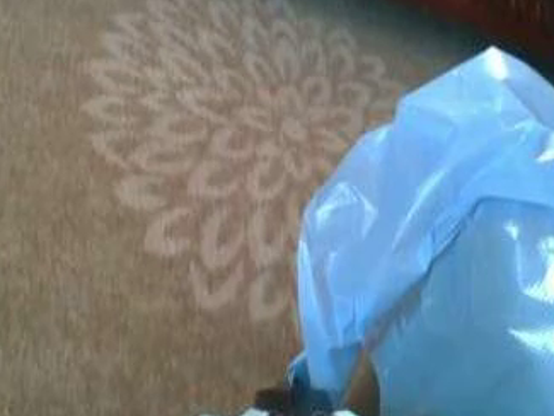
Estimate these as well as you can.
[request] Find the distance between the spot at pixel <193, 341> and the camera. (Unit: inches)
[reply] Approximately 16.7 inches.
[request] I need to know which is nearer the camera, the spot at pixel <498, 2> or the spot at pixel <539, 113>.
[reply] The spot at pixel <539, 113>.
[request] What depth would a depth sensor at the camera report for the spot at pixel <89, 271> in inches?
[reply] Approximately 16.7 inches.
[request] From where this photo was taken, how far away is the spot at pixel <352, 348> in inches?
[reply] Approximately 7.2 inches.
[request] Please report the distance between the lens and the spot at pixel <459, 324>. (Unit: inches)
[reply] Approximately 6.3 inches.
